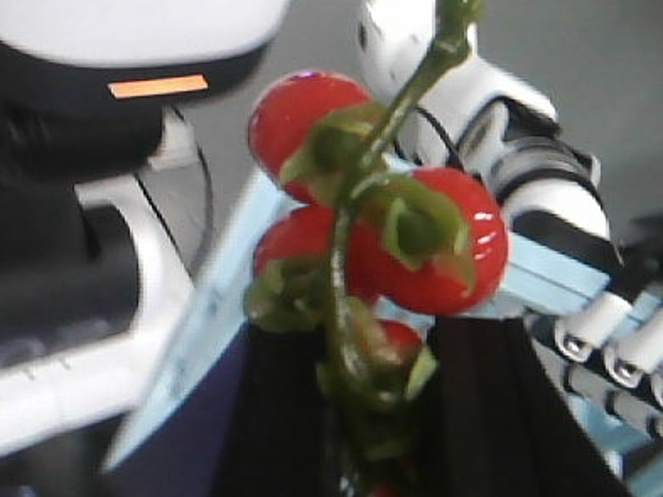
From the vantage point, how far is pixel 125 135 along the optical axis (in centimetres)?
79.1

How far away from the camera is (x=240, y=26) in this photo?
2.081 feet

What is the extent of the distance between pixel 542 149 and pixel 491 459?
1.352 ft

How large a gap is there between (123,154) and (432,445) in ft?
2.432

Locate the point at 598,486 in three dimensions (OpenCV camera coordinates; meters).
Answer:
(0.027, 0.024, 0.086)

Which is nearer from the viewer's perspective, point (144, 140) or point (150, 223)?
point (144, 140)

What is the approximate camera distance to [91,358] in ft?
3.526

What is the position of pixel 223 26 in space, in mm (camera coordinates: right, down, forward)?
(-82, -169, 624)

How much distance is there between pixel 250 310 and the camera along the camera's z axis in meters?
0.116

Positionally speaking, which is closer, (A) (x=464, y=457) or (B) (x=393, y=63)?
(A) (x=464, y=457)

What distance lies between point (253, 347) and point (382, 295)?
0.058 feet

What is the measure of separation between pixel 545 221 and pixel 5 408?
768 millimetres

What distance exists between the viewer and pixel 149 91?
0.641 metres

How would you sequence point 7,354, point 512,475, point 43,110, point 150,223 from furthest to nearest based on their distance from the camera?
point 150,223 > point 7,354 > point 43,110 > point 512,475

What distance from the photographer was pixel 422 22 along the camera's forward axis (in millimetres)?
673

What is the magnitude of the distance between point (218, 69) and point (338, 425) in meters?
0.590

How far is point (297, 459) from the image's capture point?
9.2cm

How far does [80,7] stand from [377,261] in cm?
50.5

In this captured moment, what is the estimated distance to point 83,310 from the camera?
1.012 meters

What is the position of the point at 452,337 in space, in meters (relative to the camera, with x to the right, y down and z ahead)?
(0.016, 0.012, 0.109)

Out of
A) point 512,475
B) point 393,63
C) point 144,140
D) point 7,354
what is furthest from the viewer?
point 7,354

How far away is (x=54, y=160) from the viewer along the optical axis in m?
0.765
